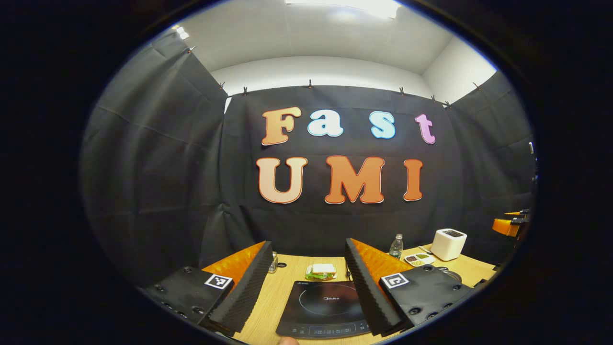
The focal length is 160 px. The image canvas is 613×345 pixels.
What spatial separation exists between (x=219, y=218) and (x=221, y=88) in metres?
1.018

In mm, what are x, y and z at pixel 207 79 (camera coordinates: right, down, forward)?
(-633, -704, 632)

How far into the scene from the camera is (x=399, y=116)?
0.894 meters

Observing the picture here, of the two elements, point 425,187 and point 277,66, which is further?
point 277,66

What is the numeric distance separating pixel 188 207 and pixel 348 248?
0.795 meters

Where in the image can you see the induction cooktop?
(323, 310)

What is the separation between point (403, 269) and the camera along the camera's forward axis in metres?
0.071

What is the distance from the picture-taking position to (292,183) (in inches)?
35.22

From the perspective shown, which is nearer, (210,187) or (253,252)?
(253,252)

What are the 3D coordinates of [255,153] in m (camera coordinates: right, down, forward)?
(-0.334, -0.165, 0.950)

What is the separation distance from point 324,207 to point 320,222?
100 mm

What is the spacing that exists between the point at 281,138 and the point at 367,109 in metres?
0.643

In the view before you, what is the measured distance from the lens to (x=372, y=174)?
85.6 centimetres

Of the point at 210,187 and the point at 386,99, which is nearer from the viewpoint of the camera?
the point at 210,187

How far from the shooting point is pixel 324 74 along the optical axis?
41.45 inches

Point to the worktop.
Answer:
[282,292]

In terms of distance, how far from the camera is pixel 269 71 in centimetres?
108.4

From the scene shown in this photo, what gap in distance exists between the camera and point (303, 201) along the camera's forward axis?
875 mm

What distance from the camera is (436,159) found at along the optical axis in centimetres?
82.0
